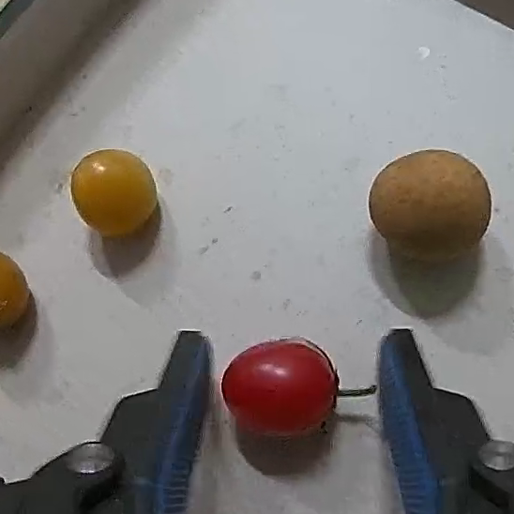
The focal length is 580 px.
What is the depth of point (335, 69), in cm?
15.5
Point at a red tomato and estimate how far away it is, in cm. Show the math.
Position in the image: (277, 385)
Endpoints: (221, 387), (337, 387)
Span in pixels = 337 - 221 = 116 px
Real span ~ 2.4 cm
Depth = focal length * real span / span in pixels = 580 * 2.4 / 116 = 12.0 cm
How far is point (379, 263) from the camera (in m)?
0.136
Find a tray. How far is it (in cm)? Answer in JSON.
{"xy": [293, 5], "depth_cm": 16.4}
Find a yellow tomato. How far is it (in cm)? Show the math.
Position in the image: (115, 200)
Endpoints: (99, 150), (127, 233)
Span in pixels = sqrt((127 - 99)**2 + (233 - 150)**2) = 88 px
Real span ~ 2.2 cm
Depth = focal length * real span / span in pixels = 580 * 2.2 / 88 = 14.5 cm
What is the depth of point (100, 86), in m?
0.167
